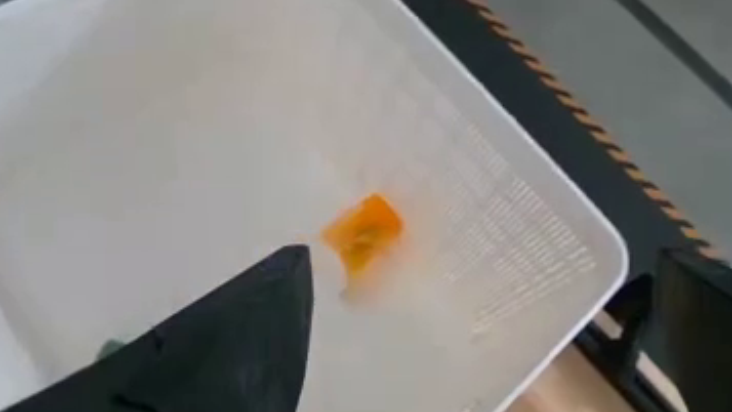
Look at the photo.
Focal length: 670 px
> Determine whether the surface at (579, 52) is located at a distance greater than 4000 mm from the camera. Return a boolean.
False
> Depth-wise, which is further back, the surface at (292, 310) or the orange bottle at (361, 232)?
The orange bottle at (361, 232)
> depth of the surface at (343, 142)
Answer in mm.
547 mm
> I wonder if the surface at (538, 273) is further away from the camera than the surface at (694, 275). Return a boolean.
True
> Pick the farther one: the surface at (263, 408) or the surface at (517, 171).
The surface at (517, 171)
